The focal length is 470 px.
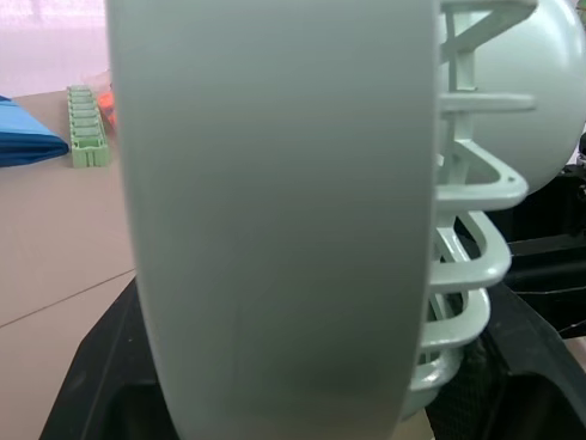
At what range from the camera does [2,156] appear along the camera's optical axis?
396mm

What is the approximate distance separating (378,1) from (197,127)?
25 mm

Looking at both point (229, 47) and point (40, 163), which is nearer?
point (229, 47)

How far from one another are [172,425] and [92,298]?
9.40 inches

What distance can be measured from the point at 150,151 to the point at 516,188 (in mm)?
49

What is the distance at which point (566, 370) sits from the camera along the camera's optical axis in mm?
65

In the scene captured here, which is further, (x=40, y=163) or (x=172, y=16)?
(x=40, y=163)

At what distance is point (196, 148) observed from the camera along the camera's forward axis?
0.054 m

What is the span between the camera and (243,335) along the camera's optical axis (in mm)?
64

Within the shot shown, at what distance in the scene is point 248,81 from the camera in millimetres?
53

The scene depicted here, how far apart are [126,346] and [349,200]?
40 millimetres

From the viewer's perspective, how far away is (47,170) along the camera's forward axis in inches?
16.11

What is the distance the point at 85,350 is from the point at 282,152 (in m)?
0.043

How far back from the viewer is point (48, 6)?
2.157 ft

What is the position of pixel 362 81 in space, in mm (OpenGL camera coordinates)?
(8, 16, -53)

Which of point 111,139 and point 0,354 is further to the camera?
point 111,139

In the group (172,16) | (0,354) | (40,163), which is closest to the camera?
(172,16)

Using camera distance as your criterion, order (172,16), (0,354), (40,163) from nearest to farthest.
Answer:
(172,16) → (0,354) → (40,163)

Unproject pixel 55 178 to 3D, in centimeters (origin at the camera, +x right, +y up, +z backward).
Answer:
(-20.6, 3.6, -39.9)

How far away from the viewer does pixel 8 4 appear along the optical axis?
621 millimetres

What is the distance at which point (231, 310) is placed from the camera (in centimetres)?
6.3

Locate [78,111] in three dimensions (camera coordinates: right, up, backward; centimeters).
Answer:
(-23.2, 11.8, -49.6)
